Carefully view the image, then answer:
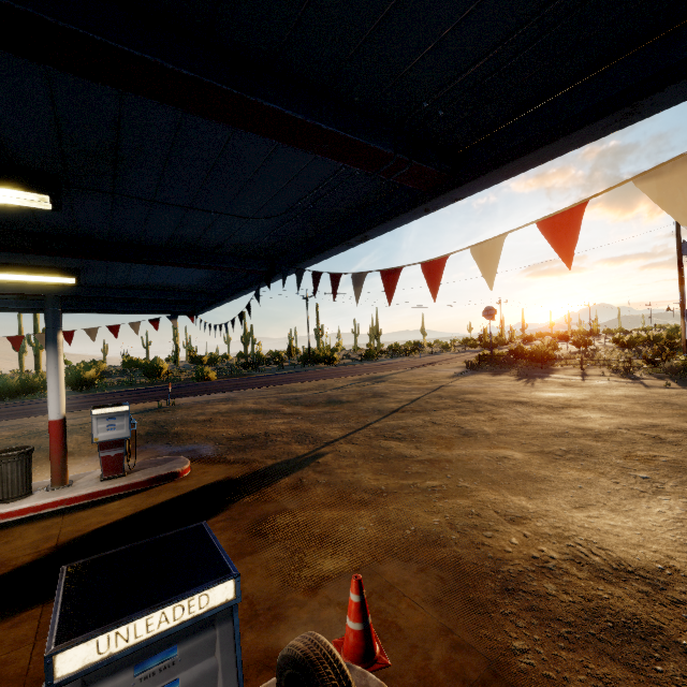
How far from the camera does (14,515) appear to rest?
6.08 metres

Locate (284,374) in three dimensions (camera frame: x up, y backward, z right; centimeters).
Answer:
(-263, -2955, -503)

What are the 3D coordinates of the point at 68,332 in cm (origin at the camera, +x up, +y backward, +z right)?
(29, -884, -709)

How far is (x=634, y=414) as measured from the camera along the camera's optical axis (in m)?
10.7

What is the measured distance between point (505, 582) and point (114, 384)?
32.1 metres

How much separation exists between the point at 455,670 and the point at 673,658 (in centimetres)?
185

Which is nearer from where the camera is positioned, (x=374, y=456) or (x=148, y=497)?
(x=148, y=497)

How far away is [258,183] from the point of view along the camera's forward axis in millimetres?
3168

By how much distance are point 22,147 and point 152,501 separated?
6132 millimetres

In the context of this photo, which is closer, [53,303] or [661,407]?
[53,303]

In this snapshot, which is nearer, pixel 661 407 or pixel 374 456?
pixel 374 456

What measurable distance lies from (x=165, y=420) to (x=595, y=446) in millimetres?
13633

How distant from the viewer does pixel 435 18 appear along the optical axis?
1.65 m

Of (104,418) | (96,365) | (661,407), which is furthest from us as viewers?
(96,365)

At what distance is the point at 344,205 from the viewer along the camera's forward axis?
12.3ft

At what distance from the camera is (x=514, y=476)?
6.88 m

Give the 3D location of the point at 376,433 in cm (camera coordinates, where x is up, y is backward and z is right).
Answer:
(-273, -1045, 100)

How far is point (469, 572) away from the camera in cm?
415

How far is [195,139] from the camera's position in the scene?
2.48m

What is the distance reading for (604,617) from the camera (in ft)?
11.0

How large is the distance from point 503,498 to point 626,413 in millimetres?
7996

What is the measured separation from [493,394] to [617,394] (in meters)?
4.68

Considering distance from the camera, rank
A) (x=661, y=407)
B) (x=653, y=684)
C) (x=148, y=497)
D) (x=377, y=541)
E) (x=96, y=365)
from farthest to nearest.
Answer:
(x=96, y=365)
(x=661, y=407)
(x=148, y=497)
(x=377, y=541)
(x=653, y=684)
